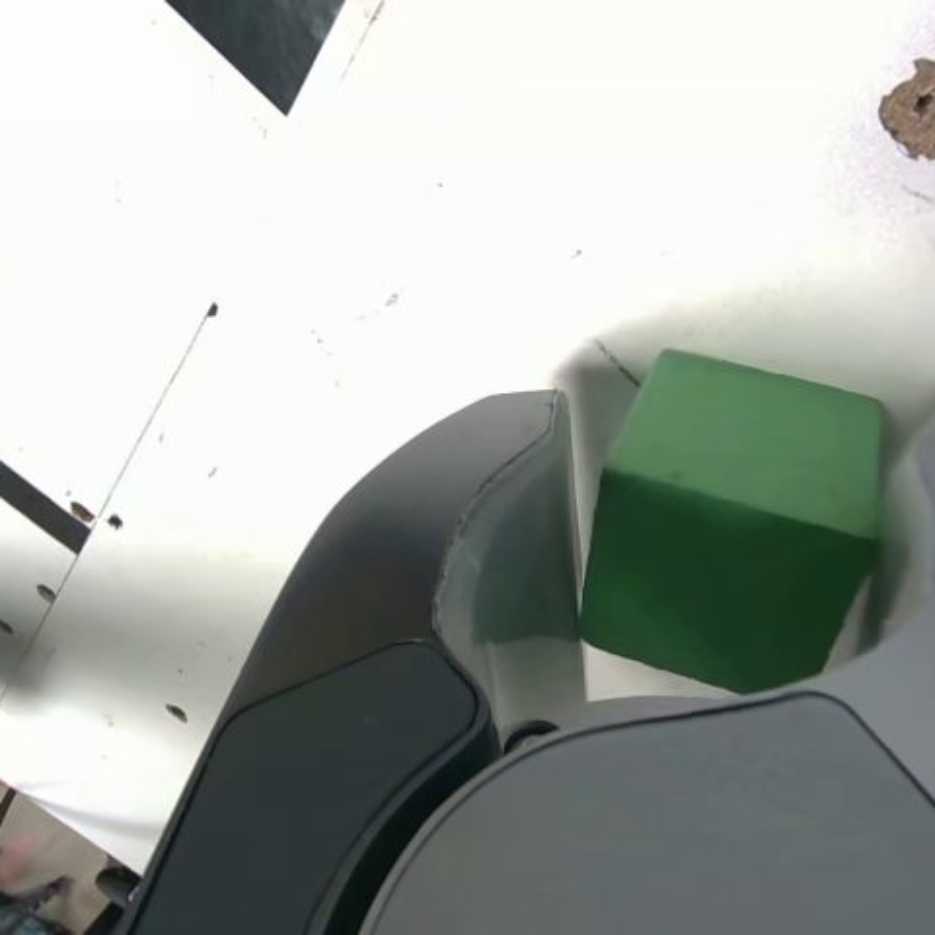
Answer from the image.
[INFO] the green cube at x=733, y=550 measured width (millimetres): 39
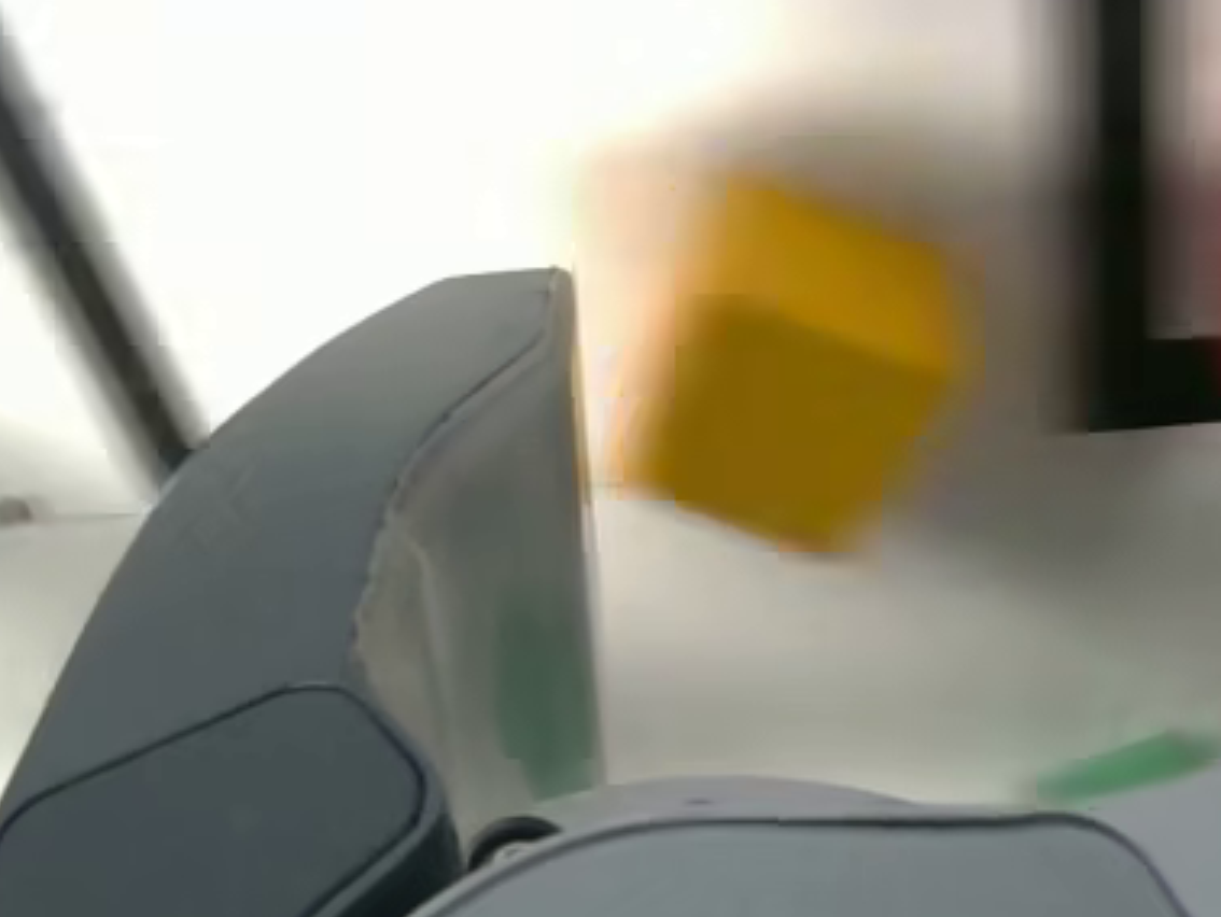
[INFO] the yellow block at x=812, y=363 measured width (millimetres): 39
